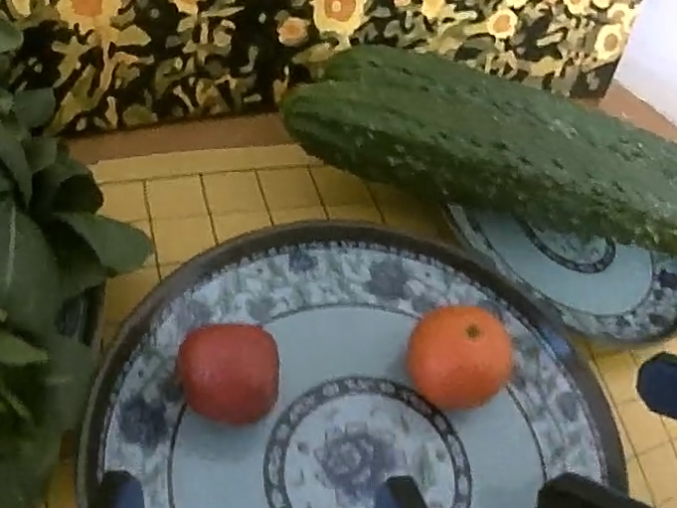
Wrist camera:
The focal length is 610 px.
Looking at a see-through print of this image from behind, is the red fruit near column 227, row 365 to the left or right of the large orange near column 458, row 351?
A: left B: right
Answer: B
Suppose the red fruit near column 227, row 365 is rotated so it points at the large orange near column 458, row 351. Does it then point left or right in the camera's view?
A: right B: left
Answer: A
